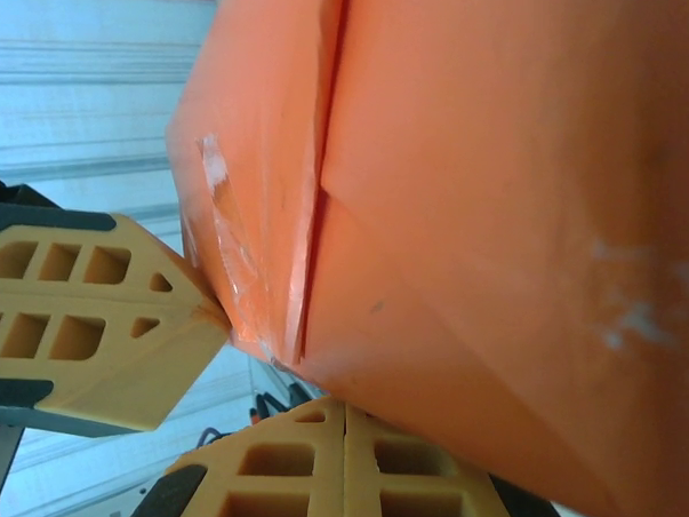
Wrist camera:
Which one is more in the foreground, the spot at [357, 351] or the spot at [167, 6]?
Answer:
The spot at [357, 351].
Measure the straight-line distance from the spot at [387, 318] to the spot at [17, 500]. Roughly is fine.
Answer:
773 millimetres.
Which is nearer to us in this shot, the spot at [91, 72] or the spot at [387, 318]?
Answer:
The spot at [387, 318].
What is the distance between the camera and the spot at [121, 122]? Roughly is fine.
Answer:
594 millimetres.
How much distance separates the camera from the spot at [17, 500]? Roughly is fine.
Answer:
610 millimetres.
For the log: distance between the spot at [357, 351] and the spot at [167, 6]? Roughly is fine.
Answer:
658 millimetres.
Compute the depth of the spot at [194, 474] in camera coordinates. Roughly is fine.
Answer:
62 millimetres.
